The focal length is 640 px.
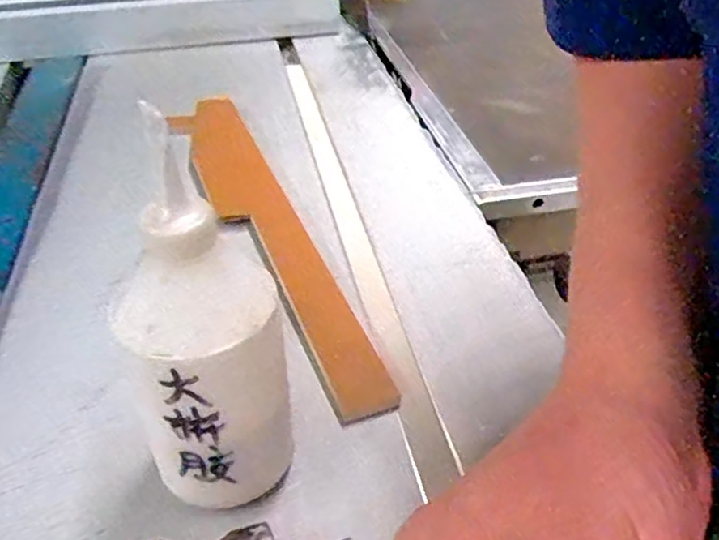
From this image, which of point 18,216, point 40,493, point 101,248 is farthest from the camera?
point 18,216

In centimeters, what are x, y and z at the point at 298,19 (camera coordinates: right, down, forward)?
(-8.1, -33.1, 84.9)

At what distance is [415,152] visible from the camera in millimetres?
612

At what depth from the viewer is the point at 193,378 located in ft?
0.837

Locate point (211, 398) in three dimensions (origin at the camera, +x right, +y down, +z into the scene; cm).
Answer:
(-6.1, 5.3, 26.4)

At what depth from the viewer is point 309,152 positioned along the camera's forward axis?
0.619 metres

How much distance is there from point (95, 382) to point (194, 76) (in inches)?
20.76

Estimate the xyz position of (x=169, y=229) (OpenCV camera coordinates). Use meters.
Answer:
(-0.071, -0.015, 0.239)

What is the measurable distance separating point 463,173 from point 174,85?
42.3 cm

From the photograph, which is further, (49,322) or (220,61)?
(220,61)

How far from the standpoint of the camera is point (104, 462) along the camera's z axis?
340mm

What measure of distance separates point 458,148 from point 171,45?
0.423 metres

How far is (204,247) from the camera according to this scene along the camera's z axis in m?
0.249

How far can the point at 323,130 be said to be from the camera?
0.644 m

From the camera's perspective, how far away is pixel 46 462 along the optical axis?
342 millimetres

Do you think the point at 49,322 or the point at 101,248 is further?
the point at 101,248

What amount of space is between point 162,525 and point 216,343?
119 millimetres

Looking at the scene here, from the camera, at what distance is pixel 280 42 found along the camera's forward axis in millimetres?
845

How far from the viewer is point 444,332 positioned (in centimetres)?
42.3

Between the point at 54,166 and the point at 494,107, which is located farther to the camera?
the point at 494,107

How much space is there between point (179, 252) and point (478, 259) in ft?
0.897

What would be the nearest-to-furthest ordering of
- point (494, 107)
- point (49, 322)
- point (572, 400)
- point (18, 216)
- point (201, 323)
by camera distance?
point (572, 400) → point (201, 323) → point (49, 322) → point (18, 216) → point (494, 107)

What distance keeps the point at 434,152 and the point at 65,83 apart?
0.488 m
